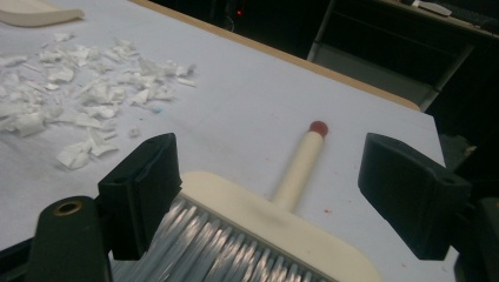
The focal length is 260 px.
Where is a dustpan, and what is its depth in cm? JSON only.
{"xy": [22, 13], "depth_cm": 34.6}
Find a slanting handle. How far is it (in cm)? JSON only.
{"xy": [290, 189], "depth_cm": 23.0}
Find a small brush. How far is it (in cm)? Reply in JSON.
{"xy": [231, 237], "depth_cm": 18.0}
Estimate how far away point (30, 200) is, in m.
0.175
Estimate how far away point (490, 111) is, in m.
1.529
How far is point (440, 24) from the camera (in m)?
1.181
